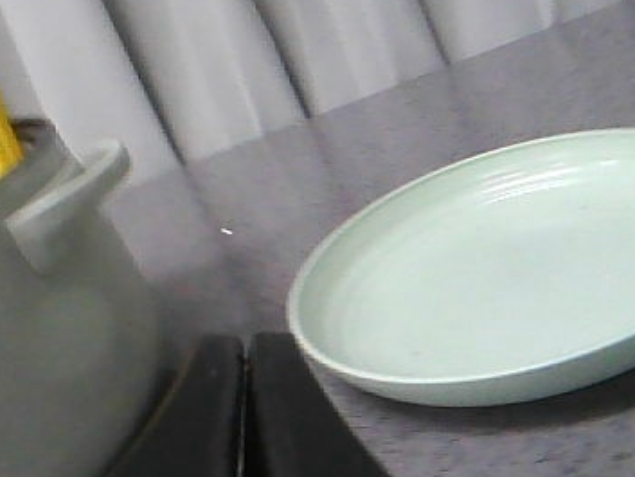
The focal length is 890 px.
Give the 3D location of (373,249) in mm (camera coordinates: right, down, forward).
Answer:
(28, 5, 450)

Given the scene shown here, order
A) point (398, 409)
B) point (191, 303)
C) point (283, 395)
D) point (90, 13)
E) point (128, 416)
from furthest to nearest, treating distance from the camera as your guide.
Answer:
point (90, 13)
point (191, 303)
point (128, 416)
point (398, 409)
point (283, 395)

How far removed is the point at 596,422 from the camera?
30.6 cm

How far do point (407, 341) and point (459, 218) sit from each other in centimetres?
9.8

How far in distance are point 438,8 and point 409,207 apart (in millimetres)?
351

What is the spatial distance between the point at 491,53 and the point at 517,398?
0.49 m

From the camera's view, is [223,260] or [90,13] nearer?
[223,260]

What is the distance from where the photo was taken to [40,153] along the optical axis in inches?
14.46

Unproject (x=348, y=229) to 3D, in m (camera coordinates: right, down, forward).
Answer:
(0.016, -0.005, 0.455)

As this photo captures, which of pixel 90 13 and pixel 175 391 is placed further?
pixel 90 13

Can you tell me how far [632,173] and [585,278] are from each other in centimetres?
6.9

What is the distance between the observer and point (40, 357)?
1.129 ft

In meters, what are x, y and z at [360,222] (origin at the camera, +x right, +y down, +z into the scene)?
(0.022, -0.008, 0.459)

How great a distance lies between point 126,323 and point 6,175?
0.09 meters

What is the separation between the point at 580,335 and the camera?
1.121ft

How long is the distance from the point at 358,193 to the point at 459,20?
27.1 cm

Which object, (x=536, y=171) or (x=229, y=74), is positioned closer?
(x=536, y=171)

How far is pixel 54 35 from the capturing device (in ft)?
2.44

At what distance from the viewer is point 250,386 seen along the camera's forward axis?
100 mm

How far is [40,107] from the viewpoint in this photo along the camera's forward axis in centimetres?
77.7

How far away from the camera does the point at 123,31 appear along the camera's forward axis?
0.76m

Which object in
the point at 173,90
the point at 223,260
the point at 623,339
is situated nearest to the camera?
the point at 623,339

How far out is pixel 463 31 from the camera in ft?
2.52
